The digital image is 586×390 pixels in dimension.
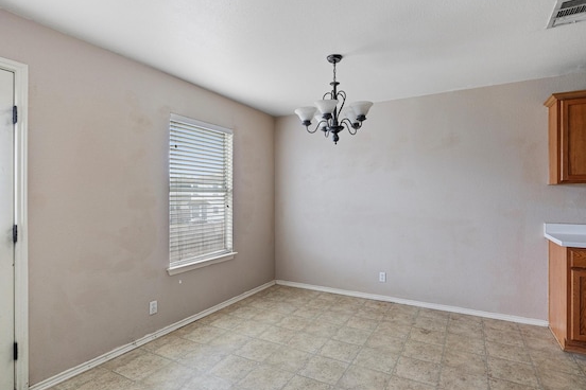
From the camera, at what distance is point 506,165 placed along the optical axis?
3.26 m

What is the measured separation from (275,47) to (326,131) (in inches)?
31.7

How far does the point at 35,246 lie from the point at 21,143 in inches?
27.8

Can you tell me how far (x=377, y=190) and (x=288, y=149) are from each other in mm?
1490

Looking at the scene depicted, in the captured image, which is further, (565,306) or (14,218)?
(565,306)

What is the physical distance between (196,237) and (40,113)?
5.88 ft

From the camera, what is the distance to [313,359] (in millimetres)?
2581

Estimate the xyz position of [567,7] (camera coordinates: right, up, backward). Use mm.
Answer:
(1760, 1201, -1916)

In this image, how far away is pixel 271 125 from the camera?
4740mm

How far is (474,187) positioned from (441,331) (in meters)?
1.62

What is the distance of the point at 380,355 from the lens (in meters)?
2.62

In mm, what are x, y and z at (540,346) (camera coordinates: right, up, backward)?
(2242, -1365, -2692)

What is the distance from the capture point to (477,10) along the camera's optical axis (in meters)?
1.96

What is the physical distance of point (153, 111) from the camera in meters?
3.01

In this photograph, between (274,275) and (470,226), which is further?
(274,275)

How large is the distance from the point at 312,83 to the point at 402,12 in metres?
1.42

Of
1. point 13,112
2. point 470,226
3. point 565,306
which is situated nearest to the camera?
point 13,112

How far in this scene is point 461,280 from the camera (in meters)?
3.50

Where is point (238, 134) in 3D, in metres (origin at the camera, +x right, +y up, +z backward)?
(-0.71, 0.80, -4.09)

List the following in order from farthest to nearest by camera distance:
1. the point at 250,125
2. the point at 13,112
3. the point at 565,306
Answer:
the point at 250,125 → the point at 565,306 → the point at 13,112

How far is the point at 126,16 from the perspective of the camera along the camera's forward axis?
2156 mm

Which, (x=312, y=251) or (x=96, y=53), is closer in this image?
(x=96, y=53)

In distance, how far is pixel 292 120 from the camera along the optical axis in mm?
4645
